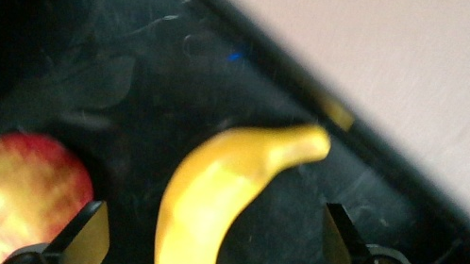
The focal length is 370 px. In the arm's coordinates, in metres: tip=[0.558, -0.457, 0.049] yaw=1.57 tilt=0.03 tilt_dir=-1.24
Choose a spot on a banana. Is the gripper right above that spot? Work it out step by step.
Banana: at (229, 169)
Where the gripper would land: (218, 209)
Offset right in the image ≈ 0.006 m
Offset up in the image ≈ 0.020 m
Image right, in the arm's axes = (cos(yaw), sin(yaw)) = (cos(1.57), sin(1.57)) = (0.001, 1.000)
Image up, in the arm's axes = (-sin(yaw), cos(yaw)) = (-1.000, 0.001)
Move = offset right · image right + offset up · image up = 0.006 · (0.001, 1.000) + 0.020 · (-1.000, 0.001) = (-0.020, 0.006) m
Goal = tip + move = (0.558, -0.457) + (-0.020, 0.006) = (0.538, -0.451) m
Length of the move = √((-0.020)² + 0.006²) = 0.021 m
Lined up (within 0.02 m)? 0.021 ≥ 0.02, so no
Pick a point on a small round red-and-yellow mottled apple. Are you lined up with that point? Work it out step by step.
Small round red-and-yellow mottled apple: at (11, 190)
Where the gripper would land: (218, 209)
Offset right in the image ≈ -0.088 m
Offset up in the image ≈ 0.019 m
Image right, in the arm's axes = (cos(yaw), sin(yaw)) = (cos(1.57), sin(1.57)) = (0.001, 1.000)
Image up, in the arm's axes = (-sin(yaw), cos(yaw)) = (-1.000, 0.001)
Move = offset right · image right + offset up · image up = -0.088 · (0.001, 1.000) + 0.019 · (-1.000, 0.001) = (-0.019, -0.088) m
Goal = tip + move = (0.558, -0.457) + (-0.019, -0.088) = (0.539, -0.545) m
Length of the move = √((-0.019)² + (-0.088)²) = 0.090 m
Lined up (within 0.02 m)? 0.090 ≥ 0.02, so no
